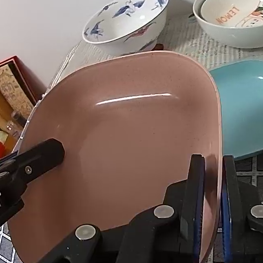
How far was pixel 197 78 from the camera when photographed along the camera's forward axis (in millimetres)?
136

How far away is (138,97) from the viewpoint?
17.7 cm

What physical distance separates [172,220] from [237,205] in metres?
0.023

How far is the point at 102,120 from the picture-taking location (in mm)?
187

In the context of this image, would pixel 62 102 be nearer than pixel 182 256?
No

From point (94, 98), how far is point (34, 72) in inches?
28.87

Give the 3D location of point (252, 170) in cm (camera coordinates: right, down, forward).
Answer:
(13.2, 4.6, 25.5)

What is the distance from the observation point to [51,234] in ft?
0.517

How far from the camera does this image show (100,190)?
16.3 centimetres

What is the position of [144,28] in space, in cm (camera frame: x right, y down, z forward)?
(1.5, -16.6, 38.8)

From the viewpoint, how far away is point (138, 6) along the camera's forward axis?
501mm

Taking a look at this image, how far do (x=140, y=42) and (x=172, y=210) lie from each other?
38.1 cm

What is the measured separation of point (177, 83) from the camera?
154 millimetres

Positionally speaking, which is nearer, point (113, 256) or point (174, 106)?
point (113, 256)

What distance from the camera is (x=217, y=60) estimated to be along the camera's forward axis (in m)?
0.376

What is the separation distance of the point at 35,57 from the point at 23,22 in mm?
130

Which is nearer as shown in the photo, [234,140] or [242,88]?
[234,140]

